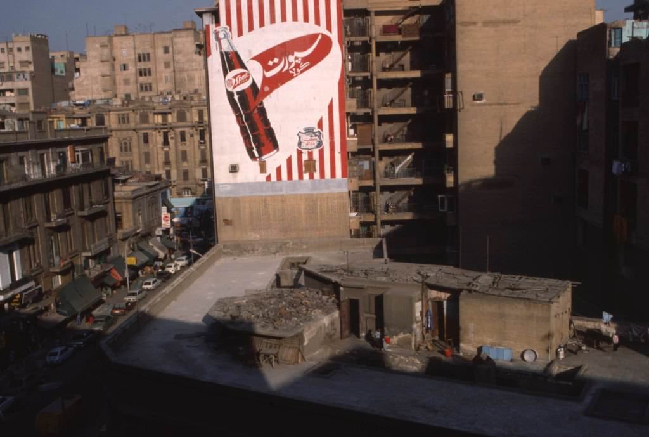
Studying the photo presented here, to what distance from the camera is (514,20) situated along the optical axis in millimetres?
37438

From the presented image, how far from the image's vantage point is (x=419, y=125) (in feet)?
145

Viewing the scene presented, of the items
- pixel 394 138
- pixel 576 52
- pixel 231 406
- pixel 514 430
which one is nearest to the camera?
pixel 514 430

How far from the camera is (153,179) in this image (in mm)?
69750

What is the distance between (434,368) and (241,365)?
622 centimetres

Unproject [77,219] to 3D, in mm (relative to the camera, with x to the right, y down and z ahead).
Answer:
(-17628, 45, 50438)

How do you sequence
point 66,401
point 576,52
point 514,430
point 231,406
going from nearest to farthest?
point 514,430 → point 231,406 → point 66,401 → point 576,52

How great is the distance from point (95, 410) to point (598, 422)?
21045mm

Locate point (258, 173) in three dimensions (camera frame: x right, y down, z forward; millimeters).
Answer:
(-3880, -2636, 41375)

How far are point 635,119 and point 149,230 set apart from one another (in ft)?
148

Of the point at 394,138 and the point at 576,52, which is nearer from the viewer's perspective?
the point at 576,52

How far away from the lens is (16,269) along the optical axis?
137 ft

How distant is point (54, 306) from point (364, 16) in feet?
86.6

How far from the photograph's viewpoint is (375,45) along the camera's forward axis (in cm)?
4272

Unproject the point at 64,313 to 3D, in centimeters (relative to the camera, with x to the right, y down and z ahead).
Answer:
(-1605, 586, 4356)

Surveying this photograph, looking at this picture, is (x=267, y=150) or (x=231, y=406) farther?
(x=267, y=150)

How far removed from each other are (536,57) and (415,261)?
14.4 m

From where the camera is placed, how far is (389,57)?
1726 inches

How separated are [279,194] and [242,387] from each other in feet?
72.6

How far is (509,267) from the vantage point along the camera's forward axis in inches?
1539

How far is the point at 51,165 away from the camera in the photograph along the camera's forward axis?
156 feet

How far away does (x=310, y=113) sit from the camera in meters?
40.9
